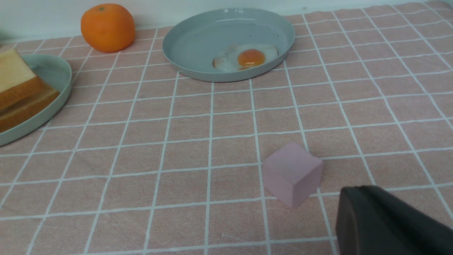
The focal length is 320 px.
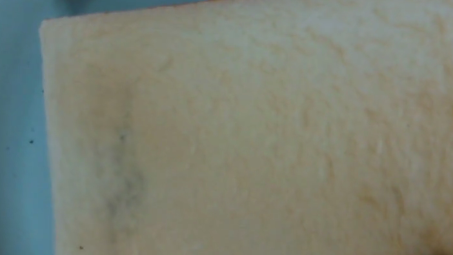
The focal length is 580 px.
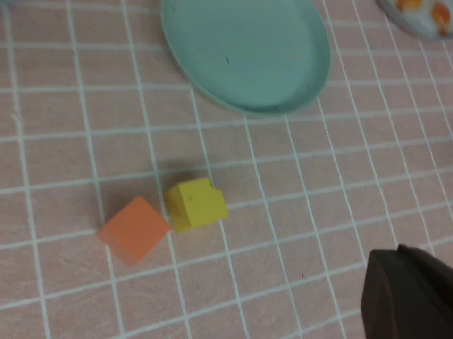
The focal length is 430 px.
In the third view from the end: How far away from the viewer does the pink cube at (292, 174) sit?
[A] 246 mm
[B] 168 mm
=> A
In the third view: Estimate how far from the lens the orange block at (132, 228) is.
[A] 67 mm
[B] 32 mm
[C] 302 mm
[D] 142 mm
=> C
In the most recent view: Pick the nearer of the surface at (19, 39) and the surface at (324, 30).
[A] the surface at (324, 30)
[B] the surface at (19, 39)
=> B
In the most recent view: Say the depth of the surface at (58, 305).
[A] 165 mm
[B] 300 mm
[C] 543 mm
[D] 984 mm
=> B
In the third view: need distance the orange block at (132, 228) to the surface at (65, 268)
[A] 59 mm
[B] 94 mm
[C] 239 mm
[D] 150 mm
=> A
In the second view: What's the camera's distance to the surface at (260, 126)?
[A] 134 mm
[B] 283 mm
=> A
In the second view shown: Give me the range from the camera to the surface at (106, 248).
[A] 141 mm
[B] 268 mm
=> A
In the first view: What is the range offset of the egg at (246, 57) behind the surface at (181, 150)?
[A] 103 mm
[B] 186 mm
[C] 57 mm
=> A
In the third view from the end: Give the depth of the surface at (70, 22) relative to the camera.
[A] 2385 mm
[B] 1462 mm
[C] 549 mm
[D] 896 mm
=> C
